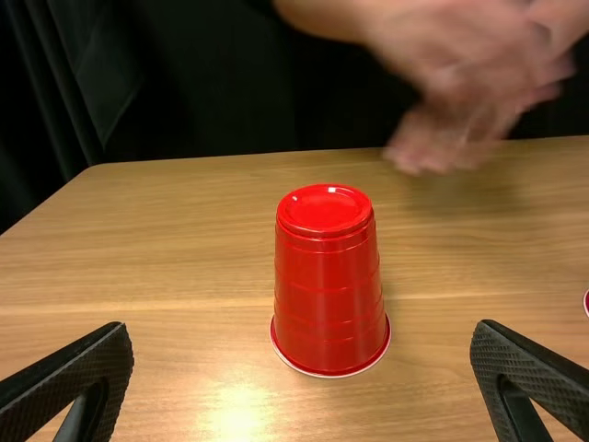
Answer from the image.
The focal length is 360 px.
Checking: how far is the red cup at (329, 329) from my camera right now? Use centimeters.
I'd estimate 23.0 centimeters.

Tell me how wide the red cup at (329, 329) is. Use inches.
2.7 inches wide.

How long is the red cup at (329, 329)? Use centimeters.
Looks like 13.3 centimeters.

